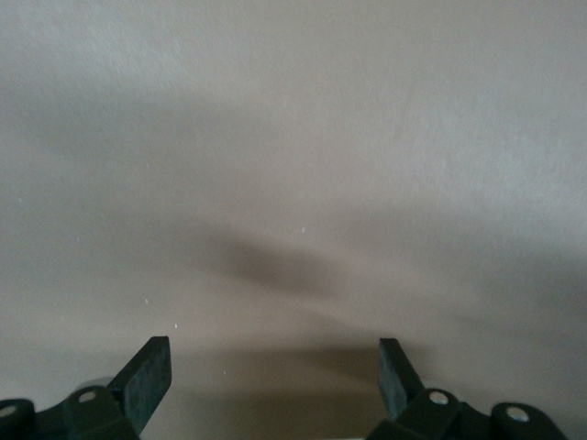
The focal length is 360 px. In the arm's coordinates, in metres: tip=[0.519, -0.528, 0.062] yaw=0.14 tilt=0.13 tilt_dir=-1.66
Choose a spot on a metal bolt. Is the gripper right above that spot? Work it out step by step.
Metal bolt: pixel (516, 412)
Going straight down, the gripper lands at: (283, 296)
Error right in the image ≈ 0.071 m
Error up in the image ≈ 0.024 m, ignoring height (the point only appears below the landing spot because of the viewpoint)
Image right, in the arm's axes = (cos(yaw), sin(yaw)) = (cos(0.14), sin(0.14)) = (0.990, 0.140)
Image up, in the arm's axes = (-sin(yaw), cos(yaw)) = (-0.140, 0.990)
Move = error right · image right + error up · image up = 0.071 · (0.990, 0.140) + 0.024 · (-0.140, 0.990) = (0.067, 0.034) m
New position = tip + move = (0.519, -0.528) + (0.067, 0.034) = (0.586, -0.494) m
Distance to move = √(0.067² + 0.034²) = 0.075 m
Lined up (within 0.02 m)? 0.075 ≥ 0.02, so no
